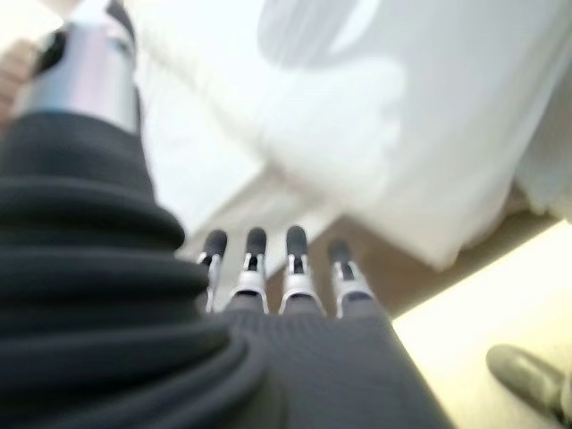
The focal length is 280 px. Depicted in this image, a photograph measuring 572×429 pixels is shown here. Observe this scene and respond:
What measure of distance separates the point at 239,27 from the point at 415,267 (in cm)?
41.5

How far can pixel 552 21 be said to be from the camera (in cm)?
24.8

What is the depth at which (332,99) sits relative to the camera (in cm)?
31.9

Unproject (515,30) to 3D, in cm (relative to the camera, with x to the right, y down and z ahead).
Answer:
(21.6, -14.3, 25.3)

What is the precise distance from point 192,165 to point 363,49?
0.337 meters

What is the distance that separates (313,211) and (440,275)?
20.0 centimetres

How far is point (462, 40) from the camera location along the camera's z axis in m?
0.263

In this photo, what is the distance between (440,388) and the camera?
0.501 meters

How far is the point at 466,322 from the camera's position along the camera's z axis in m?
0.521

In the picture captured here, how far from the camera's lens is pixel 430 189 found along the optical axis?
30.7cm

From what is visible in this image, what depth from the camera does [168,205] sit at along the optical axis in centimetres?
51.0

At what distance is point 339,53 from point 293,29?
68mm

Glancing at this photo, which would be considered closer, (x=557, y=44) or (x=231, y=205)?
(x=557, y=44)

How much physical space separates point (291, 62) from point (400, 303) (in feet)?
1.173

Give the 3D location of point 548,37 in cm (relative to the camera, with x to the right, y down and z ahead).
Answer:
(24.5, -13.7, 25.1)

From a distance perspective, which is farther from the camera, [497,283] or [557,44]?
[497,283]

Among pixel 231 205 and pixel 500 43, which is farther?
pixel 231 205

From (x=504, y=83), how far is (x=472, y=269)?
0.809 ft

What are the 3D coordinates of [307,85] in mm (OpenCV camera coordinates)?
(47, -129, 333)

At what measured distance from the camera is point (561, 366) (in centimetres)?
43.0

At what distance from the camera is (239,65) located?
1.297ft
